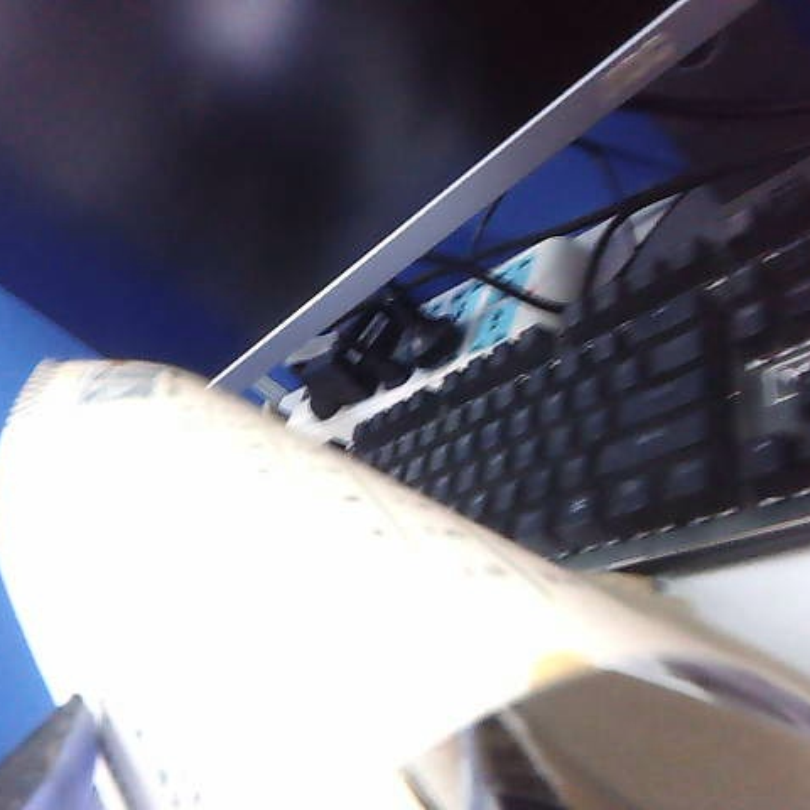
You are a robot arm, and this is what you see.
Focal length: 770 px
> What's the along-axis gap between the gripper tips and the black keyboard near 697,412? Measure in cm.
17.8 cm.
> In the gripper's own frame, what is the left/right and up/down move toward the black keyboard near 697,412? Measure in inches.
Right 5.2 in and down 2.7 in.
